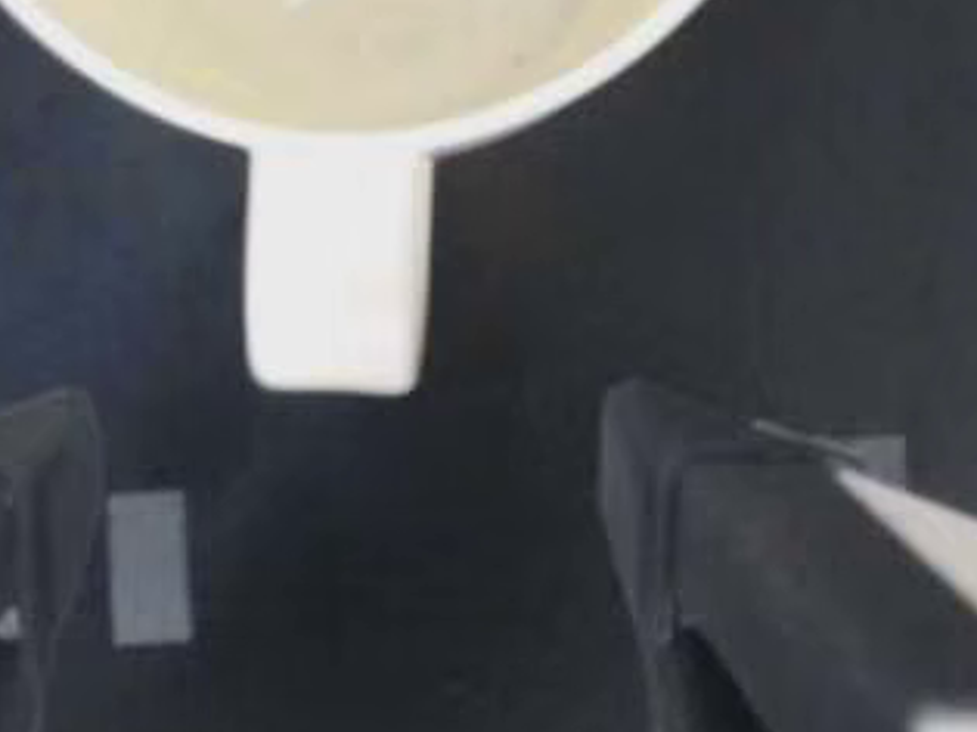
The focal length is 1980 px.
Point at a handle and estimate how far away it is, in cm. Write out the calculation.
Pixel: (342, 212)
Endpoints: (246, 263), (425, 271)
Apparent size = √((425 - 246)² + (271 - 263)²) = 179 px
True size ≈ 1.6 cm
Distance from the camera = focal length × true size / apparent size = 1980 × 1.6 / 179 = 17.7 cm
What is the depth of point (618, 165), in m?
0.246
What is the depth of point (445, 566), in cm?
24.8
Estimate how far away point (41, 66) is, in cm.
25.0
